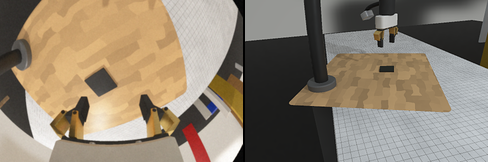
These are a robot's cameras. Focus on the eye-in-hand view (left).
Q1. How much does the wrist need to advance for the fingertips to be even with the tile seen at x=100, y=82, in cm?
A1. Still 8.2 cm.

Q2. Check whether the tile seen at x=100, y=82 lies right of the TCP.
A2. No

